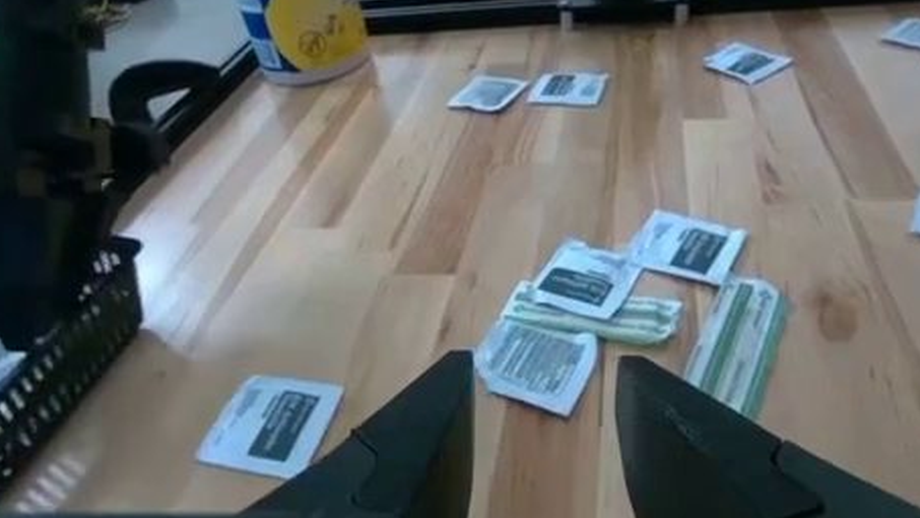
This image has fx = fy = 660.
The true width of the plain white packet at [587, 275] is 5.0 cm.
